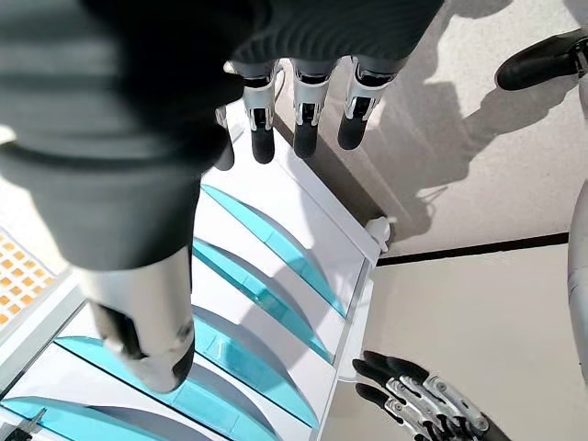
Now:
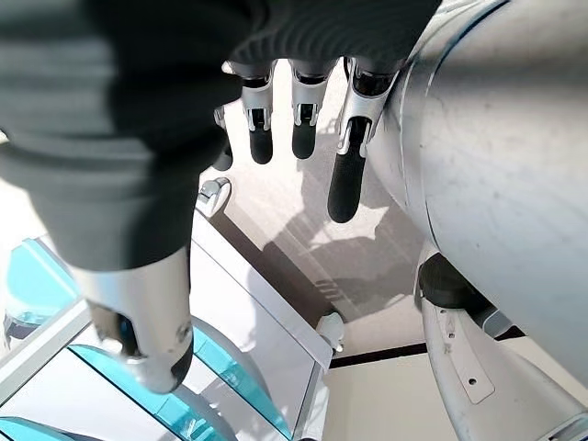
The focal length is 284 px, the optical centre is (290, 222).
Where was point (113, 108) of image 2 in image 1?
on the gripper
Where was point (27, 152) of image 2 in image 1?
on the gripper
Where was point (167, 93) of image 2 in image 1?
on the gripper
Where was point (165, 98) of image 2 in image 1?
on the gripper
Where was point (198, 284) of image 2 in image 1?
[262, 180]
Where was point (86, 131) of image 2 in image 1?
on the gripper
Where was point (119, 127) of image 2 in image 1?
on the gripper
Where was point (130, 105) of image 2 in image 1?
on the gripper
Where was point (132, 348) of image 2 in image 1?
on the gripper
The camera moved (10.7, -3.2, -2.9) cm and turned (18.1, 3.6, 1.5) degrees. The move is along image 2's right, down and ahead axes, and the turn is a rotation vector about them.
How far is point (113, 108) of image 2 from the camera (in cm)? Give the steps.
Match in image 1: it moves with the camera, so can't triangulate
Estimated depth ≈ 4.2 cm
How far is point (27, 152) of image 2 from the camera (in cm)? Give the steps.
Match in image 1: it moves with the camera, so can't triangulate
Estimated depth ≈ 4.3 cm
